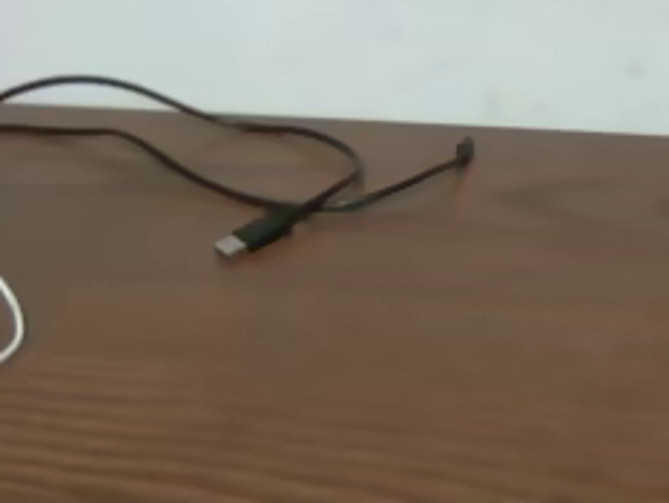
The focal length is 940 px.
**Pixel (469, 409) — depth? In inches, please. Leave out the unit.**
14.5

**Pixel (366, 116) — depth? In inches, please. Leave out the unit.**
24.9

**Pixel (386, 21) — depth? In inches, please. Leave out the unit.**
23.6

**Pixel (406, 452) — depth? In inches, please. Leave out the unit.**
13.8

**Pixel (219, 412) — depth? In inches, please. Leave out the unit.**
15.1

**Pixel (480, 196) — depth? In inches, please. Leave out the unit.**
20.8

